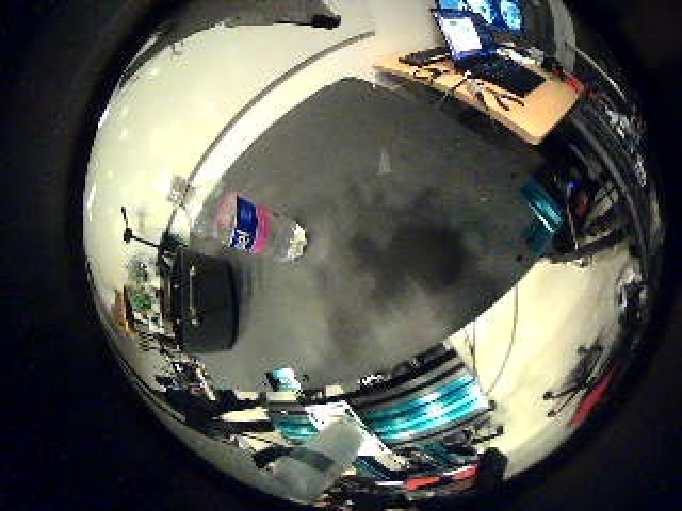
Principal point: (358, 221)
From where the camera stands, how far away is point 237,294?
0.296 m

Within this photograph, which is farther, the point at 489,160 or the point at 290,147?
the point at 290,147

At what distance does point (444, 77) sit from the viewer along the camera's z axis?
405mm

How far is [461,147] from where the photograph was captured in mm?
257

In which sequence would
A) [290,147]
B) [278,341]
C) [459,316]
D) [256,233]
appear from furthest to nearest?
[290,147] → [278,341] → [256,233] → [459,316]

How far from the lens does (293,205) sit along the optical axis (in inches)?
13.04

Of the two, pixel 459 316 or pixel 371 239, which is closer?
pixel 459 316

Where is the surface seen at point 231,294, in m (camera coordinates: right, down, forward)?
(-0.324, 0.185, 0.283)

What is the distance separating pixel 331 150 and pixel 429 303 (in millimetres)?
366

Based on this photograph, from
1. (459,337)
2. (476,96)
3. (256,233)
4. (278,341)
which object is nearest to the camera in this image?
(256,233)

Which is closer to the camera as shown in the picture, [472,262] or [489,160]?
[472,262]

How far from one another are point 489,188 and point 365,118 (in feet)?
1.105

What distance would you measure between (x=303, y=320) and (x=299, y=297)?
1.56 inches

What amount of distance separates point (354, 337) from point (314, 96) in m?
0.864

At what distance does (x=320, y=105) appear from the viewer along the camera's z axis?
53.1cm

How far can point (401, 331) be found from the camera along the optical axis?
6.87 inches

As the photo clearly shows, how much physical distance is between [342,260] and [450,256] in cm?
15.5

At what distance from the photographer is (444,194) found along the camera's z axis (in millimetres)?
232

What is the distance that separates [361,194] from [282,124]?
596 mm

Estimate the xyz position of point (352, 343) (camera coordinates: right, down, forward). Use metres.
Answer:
(-0.022, 0.174, 0.185)

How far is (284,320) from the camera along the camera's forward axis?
0.763 feet

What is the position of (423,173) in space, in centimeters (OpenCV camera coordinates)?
(9.1, -7.2, 25.9)

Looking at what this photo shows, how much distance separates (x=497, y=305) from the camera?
722 millimetres
